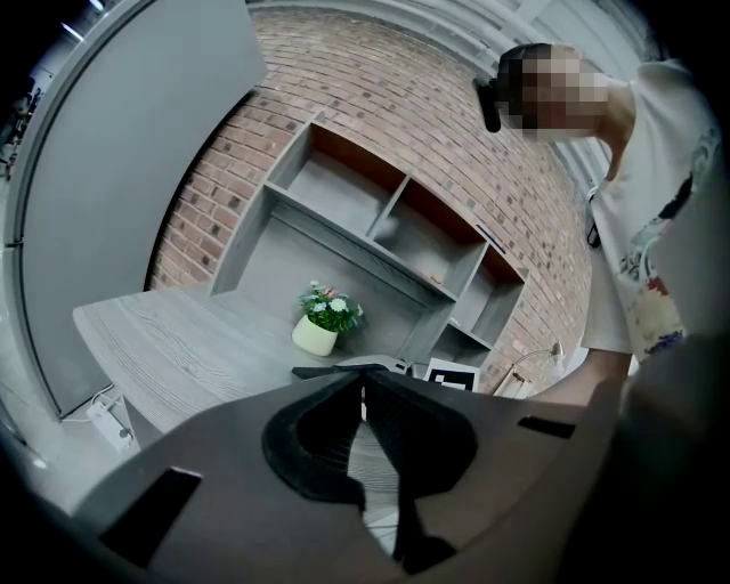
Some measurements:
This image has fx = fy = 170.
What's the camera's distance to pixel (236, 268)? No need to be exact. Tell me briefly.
The depth is 446 mm.

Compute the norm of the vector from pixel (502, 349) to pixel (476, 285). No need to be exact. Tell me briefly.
402 mm

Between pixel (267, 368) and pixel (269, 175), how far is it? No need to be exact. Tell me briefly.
Close to 448 mm.

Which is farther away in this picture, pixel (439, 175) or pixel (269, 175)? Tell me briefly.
Pixel (439, 175) is the more distant one.

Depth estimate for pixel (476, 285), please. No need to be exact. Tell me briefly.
611 mm from the camera.

